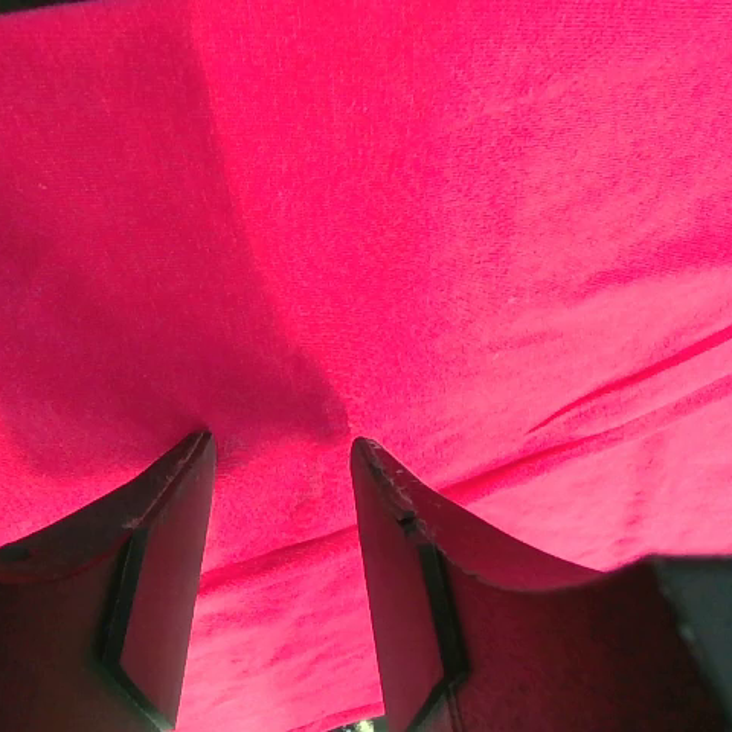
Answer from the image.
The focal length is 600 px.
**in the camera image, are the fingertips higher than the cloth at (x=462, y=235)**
no

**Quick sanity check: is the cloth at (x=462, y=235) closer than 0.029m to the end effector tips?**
no

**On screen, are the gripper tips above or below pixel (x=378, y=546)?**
above

